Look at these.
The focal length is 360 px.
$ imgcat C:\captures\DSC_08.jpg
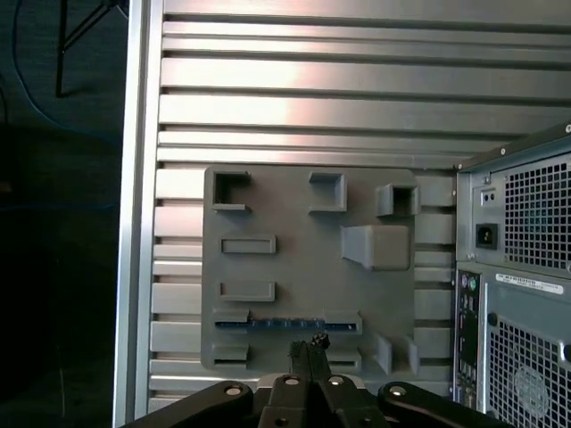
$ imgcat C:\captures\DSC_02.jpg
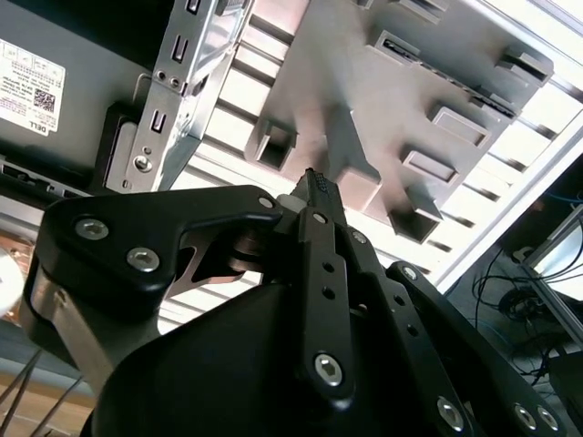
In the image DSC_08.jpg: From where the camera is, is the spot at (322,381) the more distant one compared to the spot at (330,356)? Nope
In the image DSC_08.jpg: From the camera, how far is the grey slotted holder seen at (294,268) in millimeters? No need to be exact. Approximately 361 millimeters.
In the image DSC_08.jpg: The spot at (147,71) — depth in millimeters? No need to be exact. 376 millimeters from the camera.
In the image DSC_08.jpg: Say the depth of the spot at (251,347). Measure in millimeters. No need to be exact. Approximately 359 millimeters.
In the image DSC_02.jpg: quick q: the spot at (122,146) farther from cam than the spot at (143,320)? Yep
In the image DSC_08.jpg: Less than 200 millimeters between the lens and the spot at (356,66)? Nope
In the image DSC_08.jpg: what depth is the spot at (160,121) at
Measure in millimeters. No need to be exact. Roughly 374 millimeters from the viewpoint.
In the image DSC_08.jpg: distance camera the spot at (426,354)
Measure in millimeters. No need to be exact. Roughly 366 millimeters.
